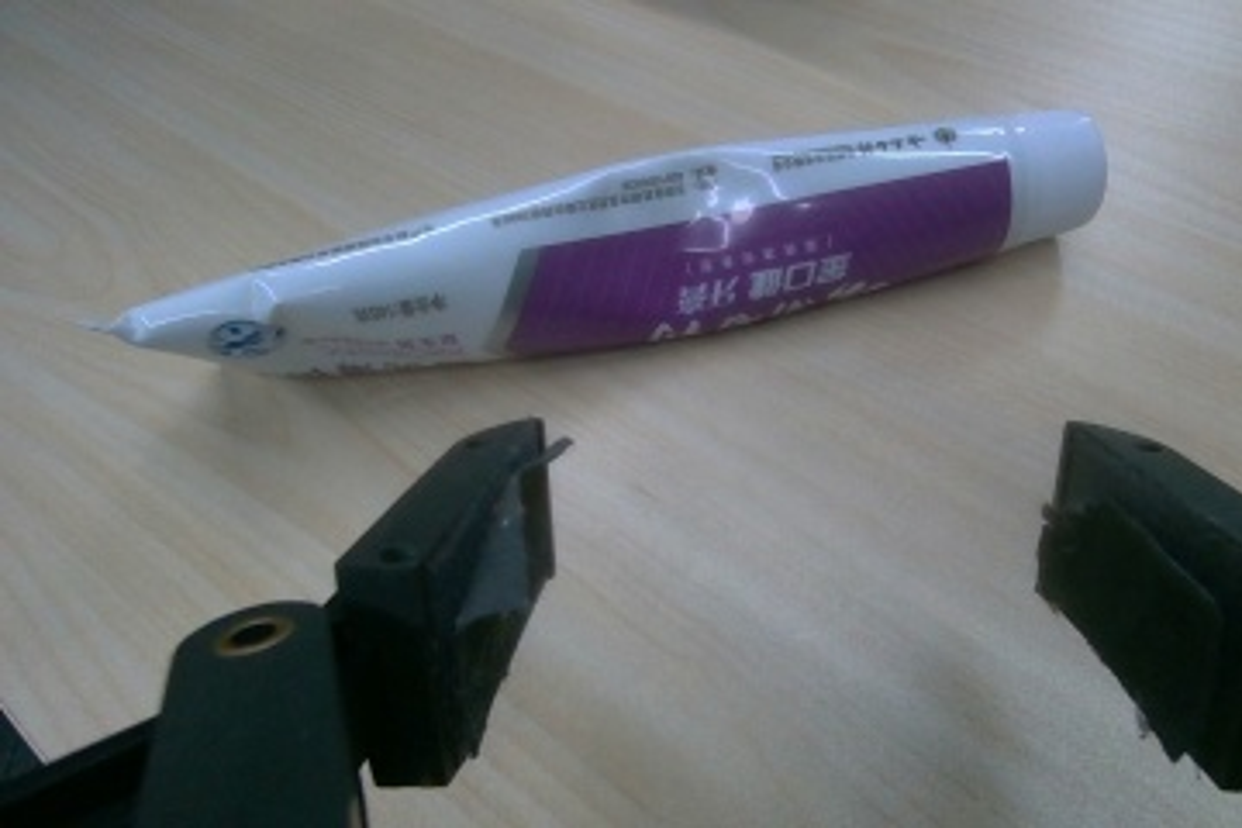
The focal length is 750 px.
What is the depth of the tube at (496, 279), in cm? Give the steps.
Real size ≈ 18.9 cm
Edges: (143, 346), (1106, 165)
Size in the image = √((1106 - 143)² + (346 - 165)²) = 980 px
Depth = focal length · real size / size in the image = 750 · 18.9 / 980 = 14.5 cm
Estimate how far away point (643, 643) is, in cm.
13.3
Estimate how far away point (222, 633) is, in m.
0.064
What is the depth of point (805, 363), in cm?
16.4
